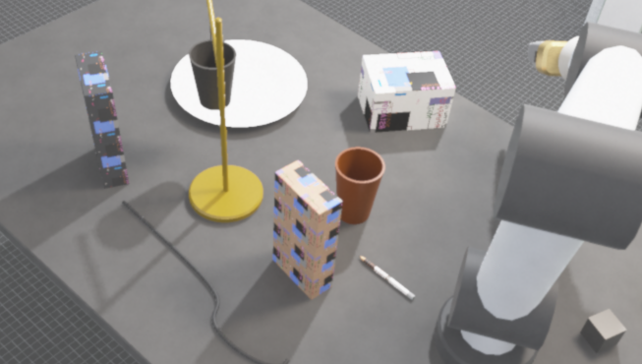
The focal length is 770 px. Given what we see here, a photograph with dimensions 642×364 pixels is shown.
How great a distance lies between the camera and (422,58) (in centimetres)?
132.2

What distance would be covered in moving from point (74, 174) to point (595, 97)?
79.8 cm

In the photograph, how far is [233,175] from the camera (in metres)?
1.21

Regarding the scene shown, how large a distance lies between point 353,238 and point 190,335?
28.4 cm

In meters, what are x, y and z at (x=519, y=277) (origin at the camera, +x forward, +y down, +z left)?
(0.800, 0.101, -0.210)

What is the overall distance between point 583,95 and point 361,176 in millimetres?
451

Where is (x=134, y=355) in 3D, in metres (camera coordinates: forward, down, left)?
(1.019, 0.229, 0.246)

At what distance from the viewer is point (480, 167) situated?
4.183 feet

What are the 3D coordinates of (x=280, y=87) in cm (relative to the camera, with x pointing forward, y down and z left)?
(137.6, -16.9, 7.1)

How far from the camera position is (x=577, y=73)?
0.97 metres

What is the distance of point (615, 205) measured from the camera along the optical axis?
0.63 m

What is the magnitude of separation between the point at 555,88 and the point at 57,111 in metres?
1.73

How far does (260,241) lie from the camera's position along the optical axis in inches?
44.85

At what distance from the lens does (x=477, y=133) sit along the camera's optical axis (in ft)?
4.38

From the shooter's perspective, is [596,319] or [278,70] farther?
[278,70]

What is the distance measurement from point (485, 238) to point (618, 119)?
46.0 cm

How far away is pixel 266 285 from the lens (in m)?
1.08

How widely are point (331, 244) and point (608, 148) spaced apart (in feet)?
1.49

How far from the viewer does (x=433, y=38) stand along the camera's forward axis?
2656 millimetres
